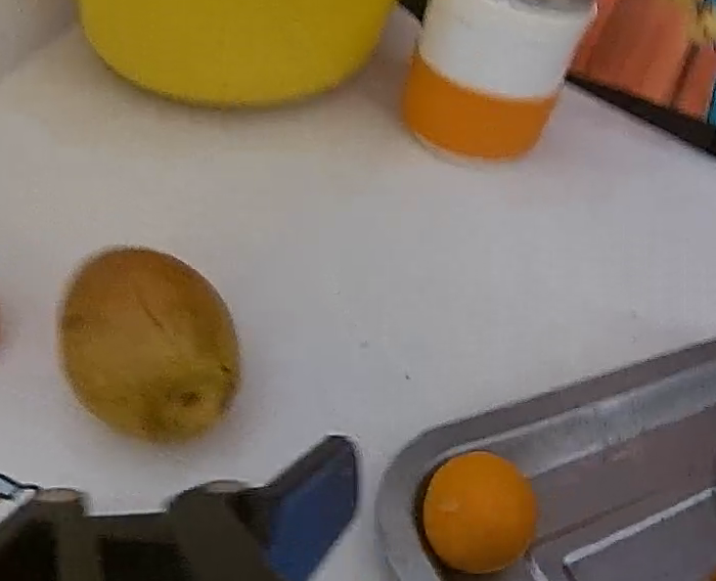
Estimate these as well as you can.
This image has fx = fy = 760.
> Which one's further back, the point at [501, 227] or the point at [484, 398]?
the point at [501, 227]
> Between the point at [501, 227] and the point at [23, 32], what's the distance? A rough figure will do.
28 centimetres
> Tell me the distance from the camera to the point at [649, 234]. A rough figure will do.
37 centimetres
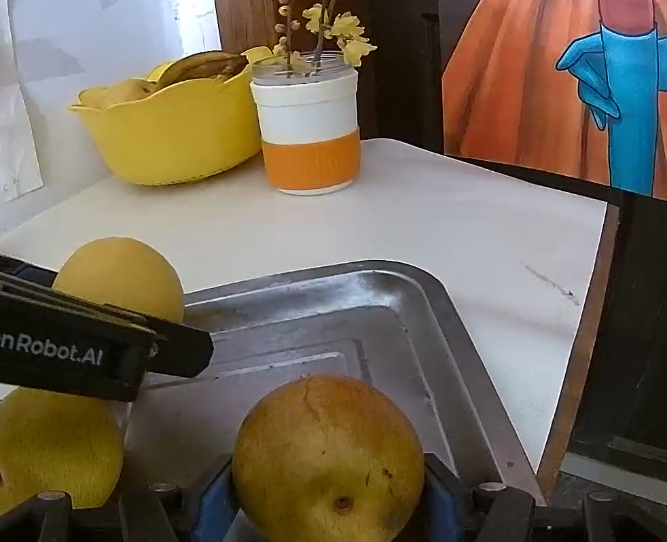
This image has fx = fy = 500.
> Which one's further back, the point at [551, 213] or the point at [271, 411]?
the point at [551, 213]
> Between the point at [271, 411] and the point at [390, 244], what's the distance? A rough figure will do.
22 centimetres
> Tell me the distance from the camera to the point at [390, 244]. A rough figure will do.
32 centimetres
